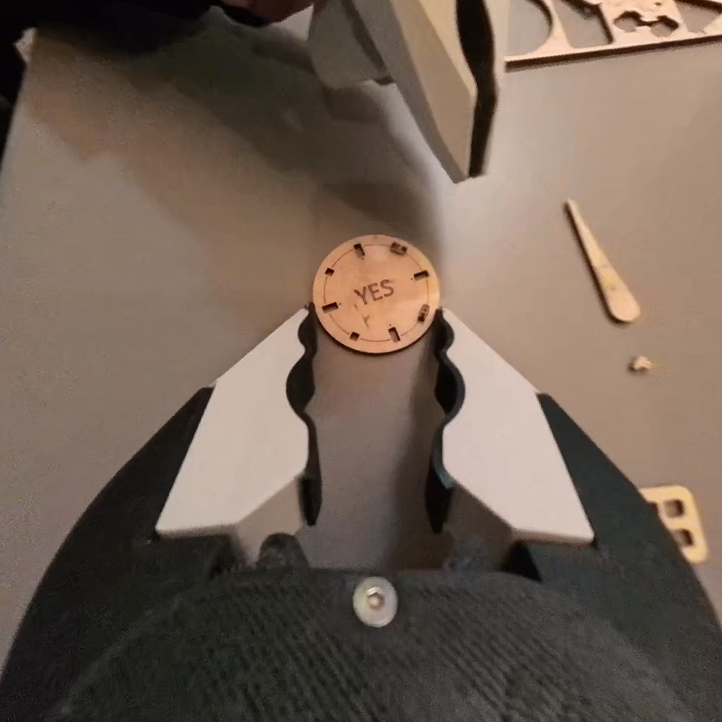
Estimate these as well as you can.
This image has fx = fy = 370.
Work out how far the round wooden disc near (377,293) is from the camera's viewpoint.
6.1 inches
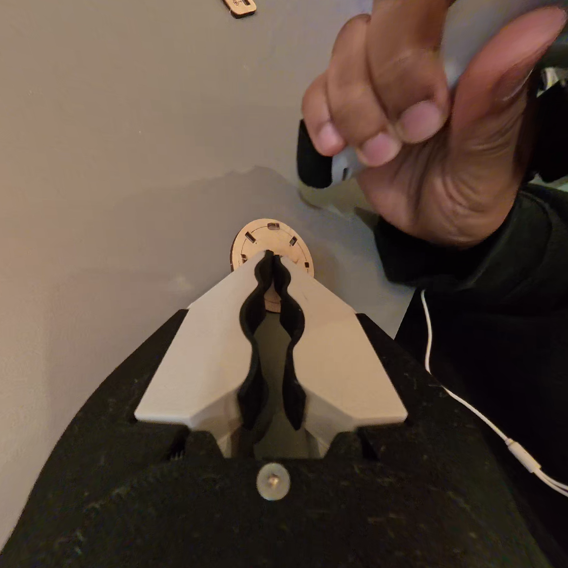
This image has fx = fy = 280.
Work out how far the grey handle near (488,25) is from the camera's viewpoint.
2.9 inches
